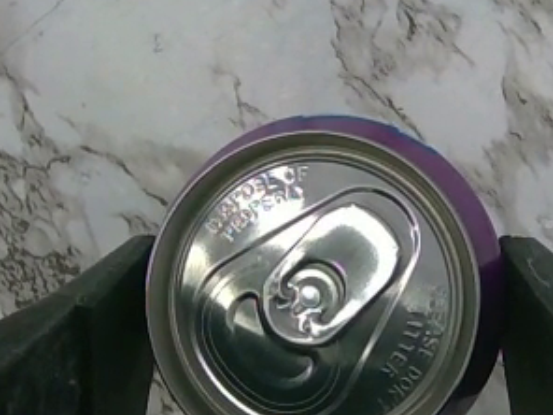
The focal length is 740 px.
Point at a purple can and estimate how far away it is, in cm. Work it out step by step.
Position in the image: (327, 285)
Endpoints: (148, 297), (501, 297)
Apparent span = 501 - 148 = 353 px
Real span ≈ 5.8 cm
Distance = focal length * real span / apparent span = 740 * 5.8 / 353 = 12.2 cm
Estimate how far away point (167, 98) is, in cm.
24.4
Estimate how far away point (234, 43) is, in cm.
24.5
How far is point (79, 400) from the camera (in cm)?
9.5
